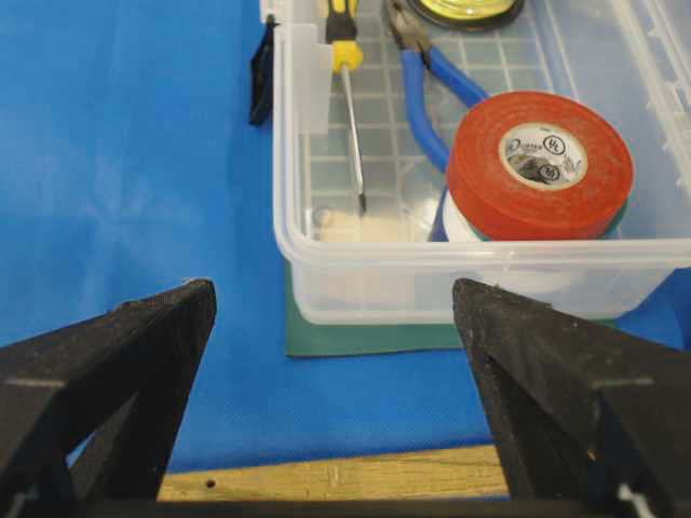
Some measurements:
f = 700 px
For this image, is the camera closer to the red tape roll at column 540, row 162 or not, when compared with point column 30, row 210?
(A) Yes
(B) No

A

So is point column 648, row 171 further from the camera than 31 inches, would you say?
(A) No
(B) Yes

A

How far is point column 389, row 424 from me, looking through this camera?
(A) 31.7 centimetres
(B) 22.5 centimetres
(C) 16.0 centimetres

A

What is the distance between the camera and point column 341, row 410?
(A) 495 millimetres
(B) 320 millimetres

B

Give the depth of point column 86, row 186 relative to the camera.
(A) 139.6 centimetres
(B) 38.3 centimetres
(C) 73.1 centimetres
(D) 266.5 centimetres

B

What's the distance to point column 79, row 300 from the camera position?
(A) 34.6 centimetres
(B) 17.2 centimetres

A

